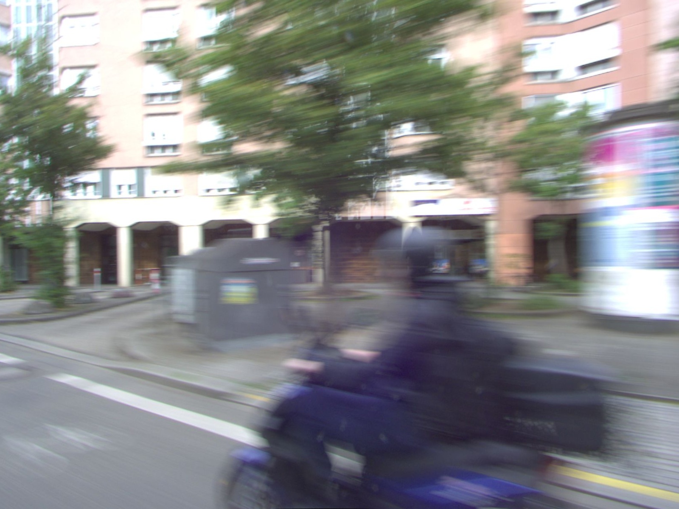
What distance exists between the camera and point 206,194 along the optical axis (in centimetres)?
2203

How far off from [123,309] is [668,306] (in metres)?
13.8

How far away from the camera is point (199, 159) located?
683cm

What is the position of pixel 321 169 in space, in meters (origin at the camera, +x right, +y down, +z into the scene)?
(-0.31, -1.38, 7.03)

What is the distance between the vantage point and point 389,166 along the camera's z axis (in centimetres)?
803

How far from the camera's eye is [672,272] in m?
7.95

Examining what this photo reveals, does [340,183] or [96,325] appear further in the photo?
[96,325]

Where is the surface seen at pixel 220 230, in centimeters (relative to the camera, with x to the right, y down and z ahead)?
(-703, -137, 2425)

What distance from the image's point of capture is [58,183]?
1219 cm

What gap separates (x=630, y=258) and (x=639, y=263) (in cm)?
16

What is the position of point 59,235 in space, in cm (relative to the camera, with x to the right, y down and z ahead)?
(-849, -54, 1228)

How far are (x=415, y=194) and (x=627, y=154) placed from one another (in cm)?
1304

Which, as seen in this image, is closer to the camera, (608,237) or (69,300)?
(608,237)

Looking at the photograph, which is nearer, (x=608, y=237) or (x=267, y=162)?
(x=267, y=162)

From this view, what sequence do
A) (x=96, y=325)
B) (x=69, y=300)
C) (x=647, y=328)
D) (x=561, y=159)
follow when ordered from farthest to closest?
1. (x=69, y=300)
2. (x=561, y=159)
3. (x=96, y=325)
4. (x=647, y=328)

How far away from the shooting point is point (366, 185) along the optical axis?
739 centimetres

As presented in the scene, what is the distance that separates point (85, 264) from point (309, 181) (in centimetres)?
2332

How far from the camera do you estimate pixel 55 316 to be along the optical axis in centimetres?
1091

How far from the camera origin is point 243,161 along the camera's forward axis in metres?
7.16

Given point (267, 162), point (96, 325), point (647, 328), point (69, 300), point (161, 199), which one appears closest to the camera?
point (267, 162)

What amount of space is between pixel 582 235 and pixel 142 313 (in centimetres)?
2136

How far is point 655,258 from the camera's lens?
7944 mm

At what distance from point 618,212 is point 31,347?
11384 mm
